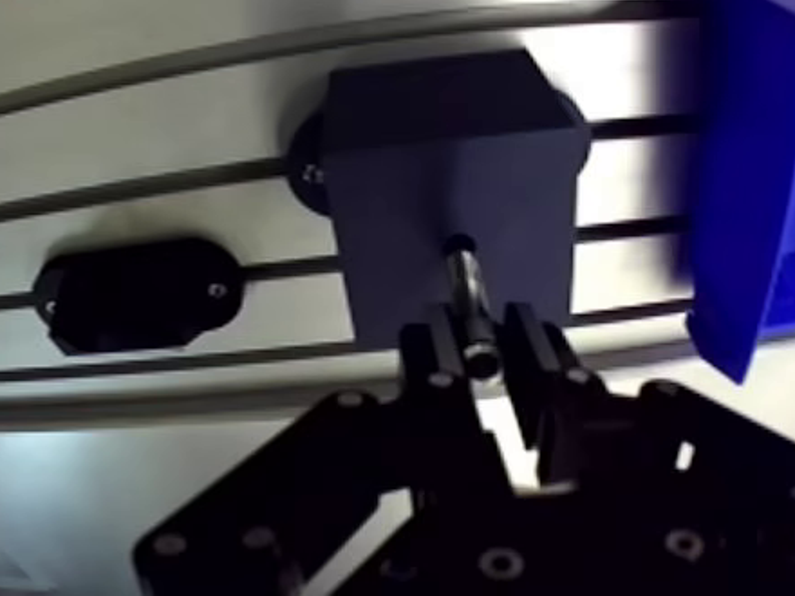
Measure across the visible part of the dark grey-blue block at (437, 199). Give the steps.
True size ≈ 7.6 cm
Edges: (322, 213), (577, 183)
Size in pixels = √((577 - 322)² + (213 - 183)²) = 257 px
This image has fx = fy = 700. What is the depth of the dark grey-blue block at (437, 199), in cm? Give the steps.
Distance from the camera = focal length × true size / size in pixels = 700 × 7.6 / 257 = 20.7 cm
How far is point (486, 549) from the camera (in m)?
0.082
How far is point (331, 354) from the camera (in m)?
0.336
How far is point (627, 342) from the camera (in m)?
0.331
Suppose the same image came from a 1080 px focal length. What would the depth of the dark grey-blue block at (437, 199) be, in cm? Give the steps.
Distance from the camera = focal length × true size / size in pixels = 1080 × 7.6 / 257 = 31.9 cm
